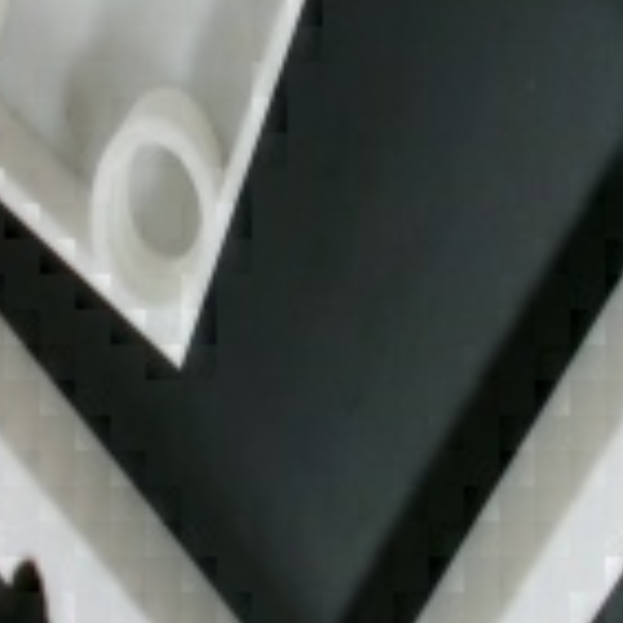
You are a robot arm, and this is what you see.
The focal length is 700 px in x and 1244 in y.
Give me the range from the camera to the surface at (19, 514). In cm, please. 19.3 cm
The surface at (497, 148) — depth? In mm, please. 208 mm
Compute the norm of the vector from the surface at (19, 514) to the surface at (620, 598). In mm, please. 191 mm
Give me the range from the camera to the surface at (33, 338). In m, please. 0.214 m
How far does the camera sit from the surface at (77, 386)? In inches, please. 8.6 in
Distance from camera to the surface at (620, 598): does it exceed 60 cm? no
